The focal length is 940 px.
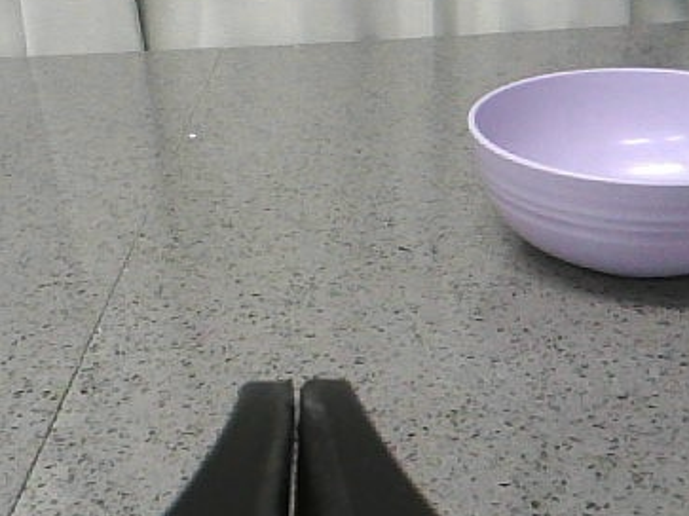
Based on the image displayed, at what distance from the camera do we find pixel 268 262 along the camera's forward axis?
0.402 m

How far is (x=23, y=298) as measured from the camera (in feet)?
1.256

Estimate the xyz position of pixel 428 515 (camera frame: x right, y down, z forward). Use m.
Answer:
(0.007, 0.023, 0.087)

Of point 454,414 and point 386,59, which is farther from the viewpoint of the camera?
point 386,59

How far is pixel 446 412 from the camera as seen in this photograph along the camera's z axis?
12.12 inches

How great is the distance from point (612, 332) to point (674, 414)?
1.84 inches

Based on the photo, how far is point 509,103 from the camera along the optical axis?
42.6 centimetres

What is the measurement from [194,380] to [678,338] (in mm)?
173

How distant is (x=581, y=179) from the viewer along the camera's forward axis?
0.346m

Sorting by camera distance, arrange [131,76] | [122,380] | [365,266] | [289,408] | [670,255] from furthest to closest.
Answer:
[131,76] → [365,266] → [670,255] → [122,380] → [289,408]

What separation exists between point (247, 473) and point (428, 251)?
318 mm

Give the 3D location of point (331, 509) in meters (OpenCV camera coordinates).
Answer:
(-0.001, 0.023, 0.087)

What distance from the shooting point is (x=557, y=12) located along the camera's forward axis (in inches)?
28.72

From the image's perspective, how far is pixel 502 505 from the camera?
272 mm

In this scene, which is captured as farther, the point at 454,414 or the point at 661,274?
the point at 661,274

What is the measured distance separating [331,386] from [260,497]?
0.031 m

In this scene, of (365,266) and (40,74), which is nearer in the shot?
(365,266)

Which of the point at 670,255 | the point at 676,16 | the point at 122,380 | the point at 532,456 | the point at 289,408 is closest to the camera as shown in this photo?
the point at 289,408

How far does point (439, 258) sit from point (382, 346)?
7.1 centimetres

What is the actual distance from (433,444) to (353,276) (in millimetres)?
109

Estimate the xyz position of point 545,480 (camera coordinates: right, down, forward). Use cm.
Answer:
(5.8, 6.4, 28.0)

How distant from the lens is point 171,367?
33.7cm

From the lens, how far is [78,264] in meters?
0.407
